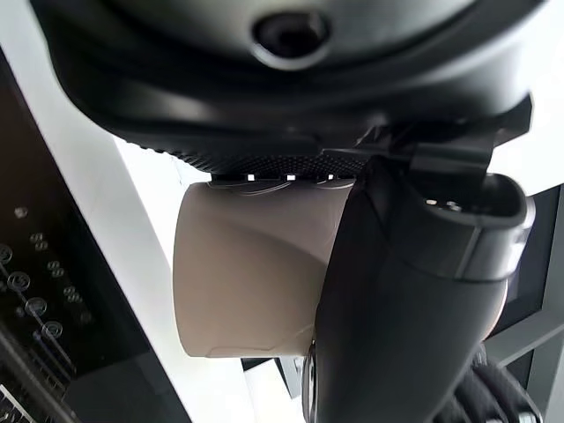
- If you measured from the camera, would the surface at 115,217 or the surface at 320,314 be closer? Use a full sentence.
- Of the surface at 115,217 and the surface at 320,314, the lower depth value goes to the surface at 320,314.
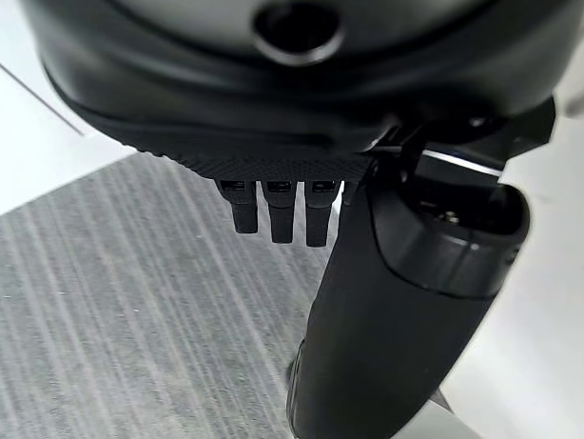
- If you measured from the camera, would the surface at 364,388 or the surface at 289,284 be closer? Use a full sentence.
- Of the surface at 364,388 and the surface at 289,284, the lower depth value goes to the surface at 364,388.
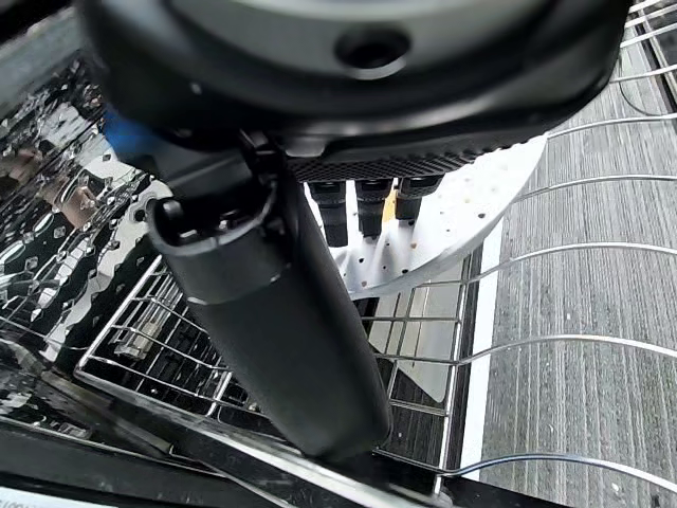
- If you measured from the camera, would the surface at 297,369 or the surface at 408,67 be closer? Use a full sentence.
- Of the surface at 297,369 and the surface at 408,67, the lower depth value goes to the surface at 408,67.
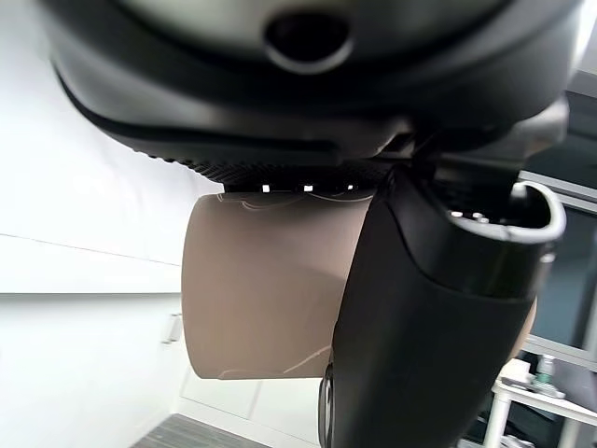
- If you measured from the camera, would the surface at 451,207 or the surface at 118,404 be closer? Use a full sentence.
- Of the surface at 451,207 and the surface at 118,404, the lower depth value goes to the surface at 451,207.
